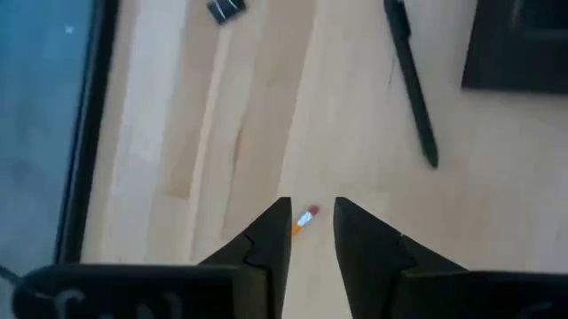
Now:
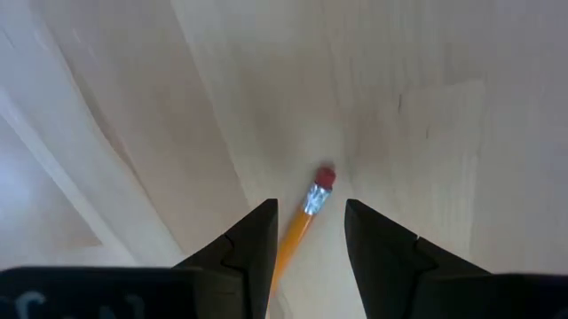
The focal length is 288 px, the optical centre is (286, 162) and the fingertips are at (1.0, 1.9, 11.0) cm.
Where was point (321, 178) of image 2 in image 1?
[312, 209]
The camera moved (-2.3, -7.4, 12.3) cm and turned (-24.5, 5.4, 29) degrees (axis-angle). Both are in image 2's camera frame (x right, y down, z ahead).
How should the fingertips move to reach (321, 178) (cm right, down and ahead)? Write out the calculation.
Match in image 1: (312, 209)
Lens distortion: small
Corrected for the turn = (312, 209) rotated by (24.5, -5.4, -29) degrees = (274, 77)
Parallax in y = 77 - 178 = -101 px
Pixels from centre = 77 - 162 = -85 px
Depth = (focal length * move down - pixels from centre * move ahead) / parallax = (288 * (-7.4) - (-85) * 12.3) / (-101) = (-2131.2 - (-1045.5)) / (-101) = -1085.7 / (-101) = 10.7 cm
Right of the camera = (x - centre x) * depth / focal length = (321 - 286) * 10.7 / 288 = 1.3 cm
Down from the camera = (y - centre y) * depth / focal length = (178 - 162) * 10.7 / 288 = 0.6 cm
Offset = (right, down, depth) - fingertips = (1.3, 0.6, 10.7) - (1.0, 1.9, 11.0) = (0.3, -1.3, -0.3) cm
Between the fingers? maybe
